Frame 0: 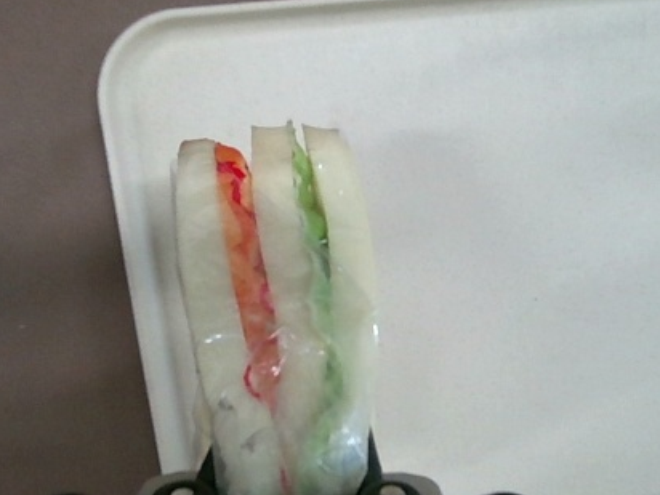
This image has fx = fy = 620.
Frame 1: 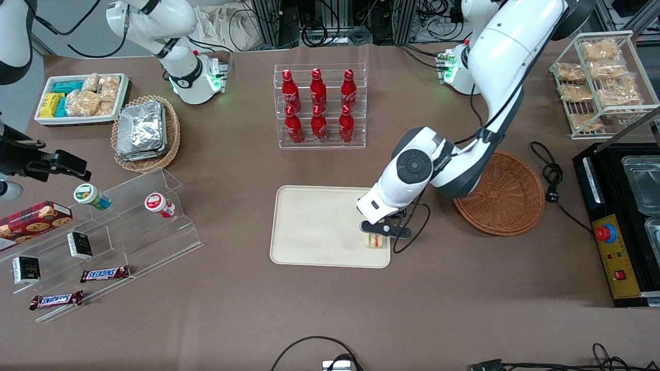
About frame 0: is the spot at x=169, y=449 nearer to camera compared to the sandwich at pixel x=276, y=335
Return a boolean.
false
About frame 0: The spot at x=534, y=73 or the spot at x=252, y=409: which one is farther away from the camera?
spot at x=534, y=73
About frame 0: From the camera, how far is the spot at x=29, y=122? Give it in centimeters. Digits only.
25
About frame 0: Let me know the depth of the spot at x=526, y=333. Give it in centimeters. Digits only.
29
